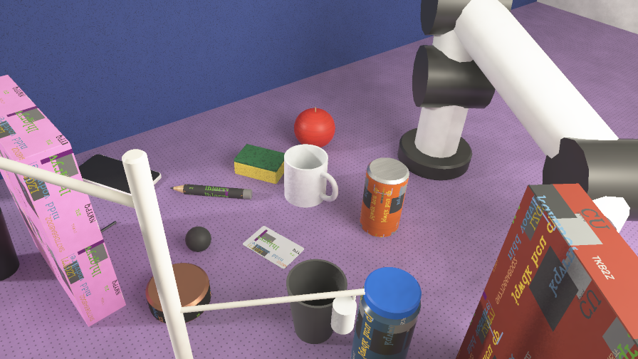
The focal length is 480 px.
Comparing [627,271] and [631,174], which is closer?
[627,271]

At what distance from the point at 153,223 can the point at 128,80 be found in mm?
665

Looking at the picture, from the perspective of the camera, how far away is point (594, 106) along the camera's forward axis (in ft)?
3.837

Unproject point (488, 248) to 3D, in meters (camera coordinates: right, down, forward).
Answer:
(0.279, 0.114, 0.780)

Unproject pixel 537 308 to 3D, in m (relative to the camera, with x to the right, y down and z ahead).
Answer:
(0.195, 0.115, 0.425)

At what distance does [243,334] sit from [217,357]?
0.148 ft

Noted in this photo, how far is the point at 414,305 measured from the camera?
0.502 metres

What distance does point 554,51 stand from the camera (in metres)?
1.421

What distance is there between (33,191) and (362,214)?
0.470 m

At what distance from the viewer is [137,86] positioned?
936mm

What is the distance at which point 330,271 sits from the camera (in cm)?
62.3

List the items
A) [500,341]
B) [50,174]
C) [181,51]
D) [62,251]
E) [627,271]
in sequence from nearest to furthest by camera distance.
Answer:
[50,174], [627,271], [500,341], [62,251], [181,51]

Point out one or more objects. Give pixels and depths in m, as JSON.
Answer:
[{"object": "marker", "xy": [214, 191], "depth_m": 0.838}, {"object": "jar", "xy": [387, 315], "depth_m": 0.499}, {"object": "box", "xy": [56, 206], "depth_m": 0.517}, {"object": "can", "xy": [383, 196], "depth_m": 0.729}]

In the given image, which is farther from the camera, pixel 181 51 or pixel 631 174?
pixel 181 51

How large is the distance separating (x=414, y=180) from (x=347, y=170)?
0.426 feet

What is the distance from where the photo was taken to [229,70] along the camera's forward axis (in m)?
1.057

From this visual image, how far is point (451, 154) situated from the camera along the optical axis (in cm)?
91.8

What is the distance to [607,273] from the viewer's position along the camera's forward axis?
1.166 ft
